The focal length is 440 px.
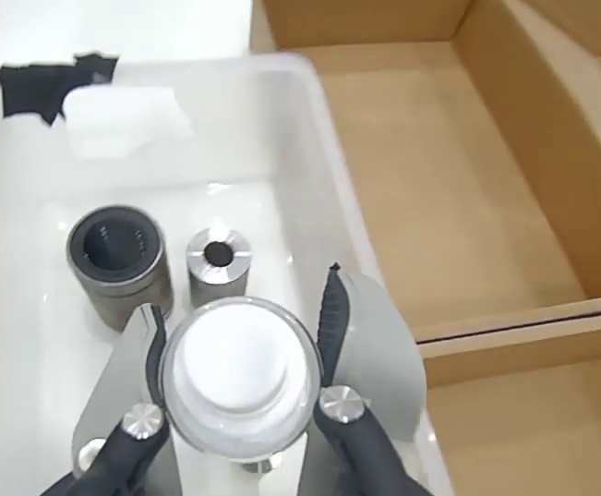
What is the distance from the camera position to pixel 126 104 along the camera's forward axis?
0.881 feet

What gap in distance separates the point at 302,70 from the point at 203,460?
0.24m

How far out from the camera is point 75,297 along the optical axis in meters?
0.28

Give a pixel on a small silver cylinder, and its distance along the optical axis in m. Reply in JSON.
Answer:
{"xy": [221, 264], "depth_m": 0.265}

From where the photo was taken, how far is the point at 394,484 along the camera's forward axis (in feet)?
0.24

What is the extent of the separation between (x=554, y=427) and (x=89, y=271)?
30.3 centimetres

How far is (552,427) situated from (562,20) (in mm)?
413

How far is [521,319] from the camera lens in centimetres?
24.7

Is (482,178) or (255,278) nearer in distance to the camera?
(255,278)

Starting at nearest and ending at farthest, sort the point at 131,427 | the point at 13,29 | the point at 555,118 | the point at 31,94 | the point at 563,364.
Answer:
the point at 131,427, the point at 31,94, the point at 563,364, the point at 555,118, the point at 13,29

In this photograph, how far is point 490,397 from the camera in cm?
28.9

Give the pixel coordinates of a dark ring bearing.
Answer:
(114, 269)

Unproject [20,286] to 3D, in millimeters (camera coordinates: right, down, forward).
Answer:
(-186, 25, 274)

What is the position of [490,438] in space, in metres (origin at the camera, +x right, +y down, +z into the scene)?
(0.121, 0.121, 0.274)

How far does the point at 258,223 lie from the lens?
1.091 ft

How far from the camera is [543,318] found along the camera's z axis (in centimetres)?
25.0

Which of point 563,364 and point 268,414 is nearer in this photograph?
point 268,414

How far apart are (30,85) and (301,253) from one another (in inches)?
7.54

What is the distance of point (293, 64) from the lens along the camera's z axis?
27.7 centimetres
